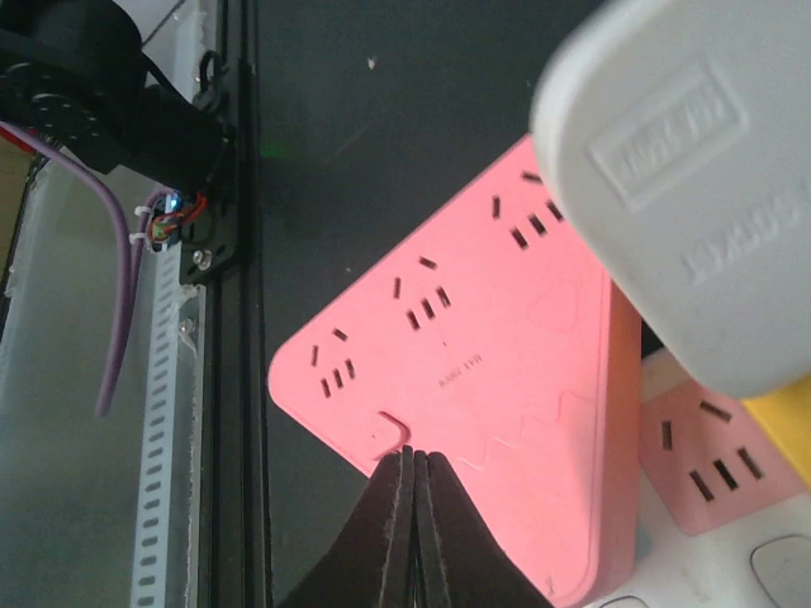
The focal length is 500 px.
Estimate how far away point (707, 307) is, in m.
0.062
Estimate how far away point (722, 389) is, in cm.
6.7
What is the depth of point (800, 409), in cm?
7.1
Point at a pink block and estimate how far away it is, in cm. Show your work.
Position in the image: (483, 347)
Edges: (388, 255), (634, 538)
Apparent size = √((634 - 388)² + (538 - 255)²) = 375 px
True size ≈ 11.0 cm
Distance from the camera = focal length × true size / apparent size = 500 × 11.0 / 375 = 14.7 cm
